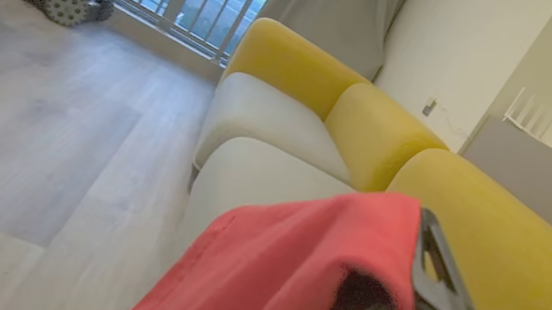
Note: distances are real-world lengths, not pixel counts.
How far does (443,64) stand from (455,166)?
3.992ft

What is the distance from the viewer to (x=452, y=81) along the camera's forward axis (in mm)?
2277

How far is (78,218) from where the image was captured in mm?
1432

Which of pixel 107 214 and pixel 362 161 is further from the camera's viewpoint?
pixel 362 161

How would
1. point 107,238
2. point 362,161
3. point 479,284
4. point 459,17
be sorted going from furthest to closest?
1. point 459,17
2. point 362,161
3. point 107,238
4. point 479,284

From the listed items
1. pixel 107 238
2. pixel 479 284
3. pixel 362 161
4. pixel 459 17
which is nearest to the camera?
pixel 479 284

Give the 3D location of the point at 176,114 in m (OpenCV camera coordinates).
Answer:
(-0.481, -0.203, 2.572)

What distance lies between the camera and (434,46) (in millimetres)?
2660

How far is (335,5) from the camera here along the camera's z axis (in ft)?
11.106

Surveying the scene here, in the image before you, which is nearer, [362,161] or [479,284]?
[479,284]

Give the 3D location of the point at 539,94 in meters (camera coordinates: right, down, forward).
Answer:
(1.144, -0.268, 1.850)

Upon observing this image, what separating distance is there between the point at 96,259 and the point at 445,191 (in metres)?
0.942

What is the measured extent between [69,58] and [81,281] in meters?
1.593

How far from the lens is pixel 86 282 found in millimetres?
1221

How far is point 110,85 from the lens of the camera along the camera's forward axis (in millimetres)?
2471

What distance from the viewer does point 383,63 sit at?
334.4 cm

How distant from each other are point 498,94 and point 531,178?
576 millimetres

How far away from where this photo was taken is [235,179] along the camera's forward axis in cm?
127.8

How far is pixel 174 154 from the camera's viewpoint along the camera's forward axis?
84.62 inches

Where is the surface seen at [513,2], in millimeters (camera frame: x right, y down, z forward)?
(1143, -755, 2079)

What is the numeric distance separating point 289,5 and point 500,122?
7.113 feet

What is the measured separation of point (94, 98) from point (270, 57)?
964mm
